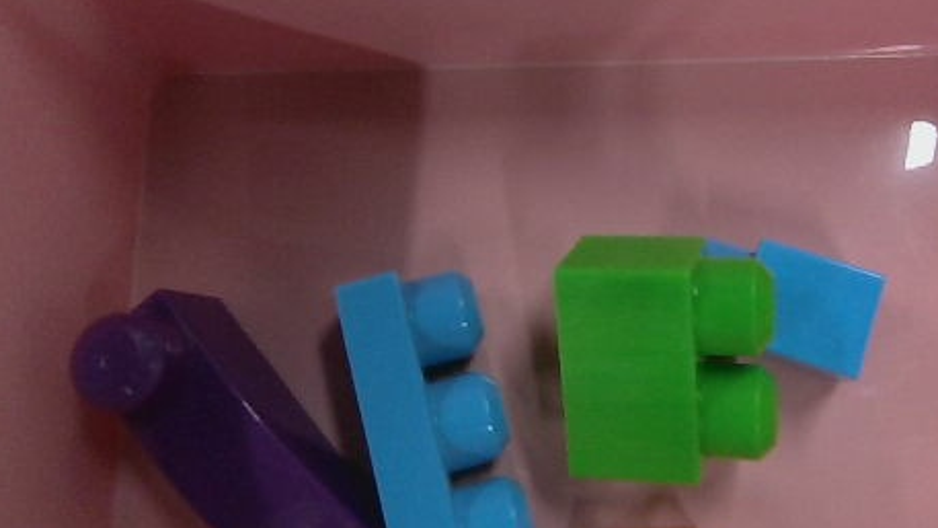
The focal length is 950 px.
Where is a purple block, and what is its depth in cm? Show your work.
Position in the image: (175, 362)
Edges: (176, 487), (283, 382)
Size in pixels = √((283 − 176)² + (487 − 382)²) = 150 px
True size ≈ 4.3 cm
Distance from the camera = focal length × true size ÷ size in pixels = 950 × 4.3 ÷ 150 = 27.2 cm
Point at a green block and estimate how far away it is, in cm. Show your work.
Position in the image: (657, 319)
Edges: (663, 239), (669, 481)
Size in pixels = √((669 − 663)² + (481 − 239)²) = 242 px
True size ≈ 6.8 cm
Distance from the camera = focal length × true size ÷ size in pixels = 950 × 6.8 ÷ 242 = 26.7 cm
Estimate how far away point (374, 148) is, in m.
0.32
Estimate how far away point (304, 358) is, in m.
0.31
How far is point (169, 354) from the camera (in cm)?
26.3
